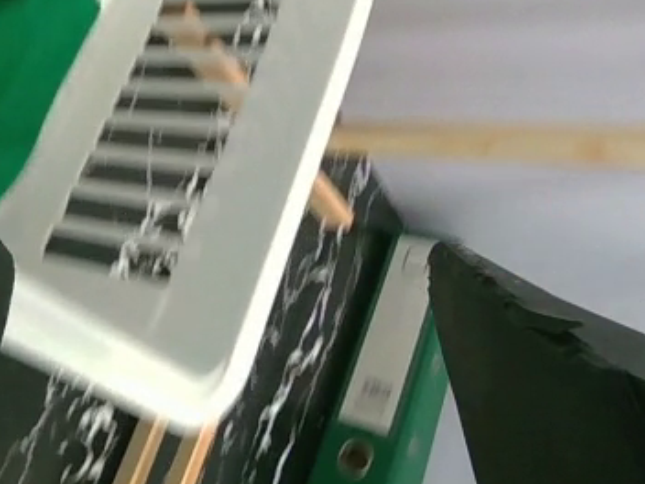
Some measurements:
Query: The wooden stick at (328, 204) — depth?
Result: 58.4 cm
